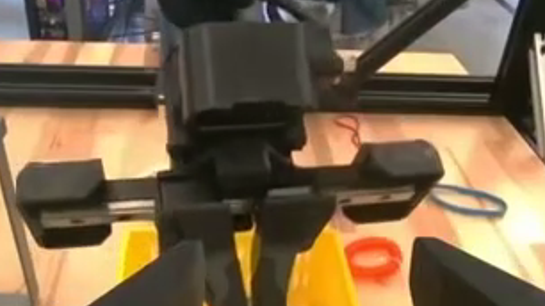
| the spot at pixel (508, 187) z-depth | 58.5 centimeters. |
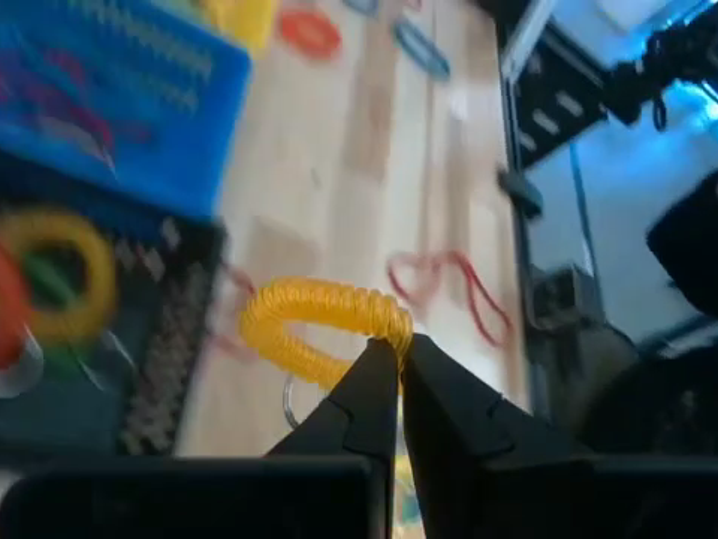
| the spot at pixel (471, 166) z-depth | 44.9 centimeters. |
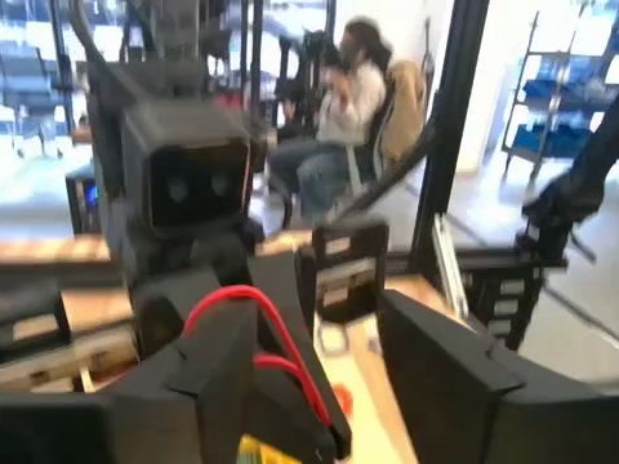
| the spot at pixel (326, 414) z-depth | 11.9 centimeters. |
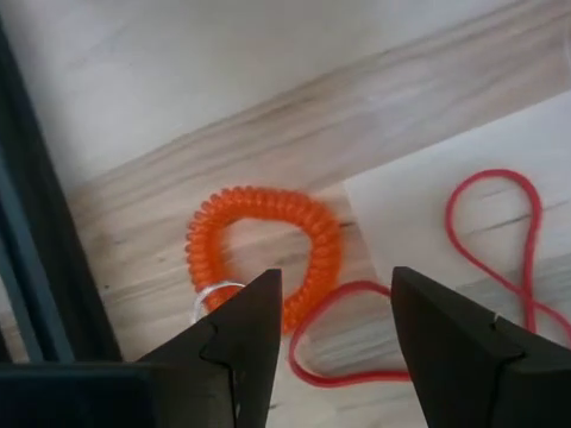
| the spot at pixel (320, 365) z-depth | 12.9 centimeters. |
